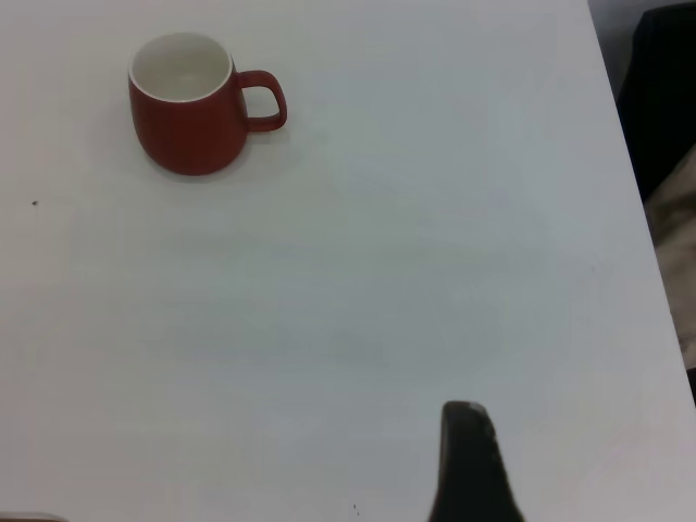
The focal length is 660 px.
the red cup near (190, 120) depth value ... 19 inches
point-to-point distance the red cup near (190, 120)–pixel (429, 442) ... 11 inches
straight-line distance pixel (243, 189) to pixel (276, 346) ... 6 inches
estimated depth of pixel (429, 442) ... 18 inches
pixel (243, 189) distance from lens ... 22 inches
